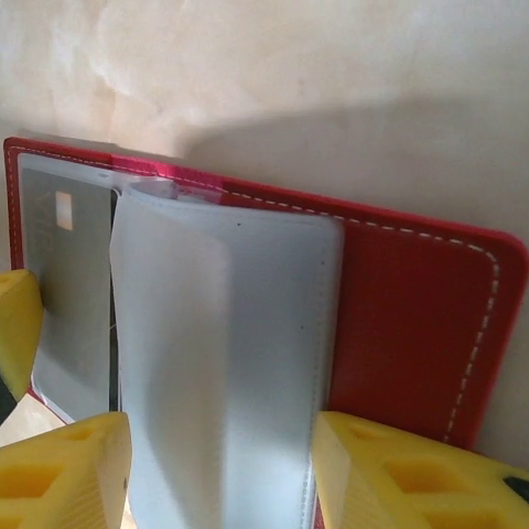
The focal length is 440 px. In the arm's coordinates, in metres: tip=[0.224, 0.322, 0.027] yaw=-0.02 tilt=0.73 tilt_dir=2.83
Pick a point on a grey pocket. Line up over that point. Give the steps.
Grey pocket: pixel (219, 332)
Where the gripper would land: (222, 433)
Error right in the image ≈ 0.001 m
Error up in the image ≈ 0.024 m
Image right, in the arm's axes = (cos(yaw), sin(yaw)) = (cos(-0.02), sin(-0.02)) = (1.000, -0.020)
Image up, in the arm's axes = (-sin(yaw), cos(yaw)) = (0.020, 1.000)
Move = error right × image right + error up × image up = 0.001 × (1.000, -0.020) + 0.024 × (0.020, 1.000) = (0.001, 0.024) m
Target = tip + move = (0.224, 0.322) + (0.001, 0.024) = (0.225, 0.346) m
Distance to move = √(0.001² + 0.024²) = 0.024 m
Lined up already (within 0.02 m)? 0.024 ≥ 0.02, so no
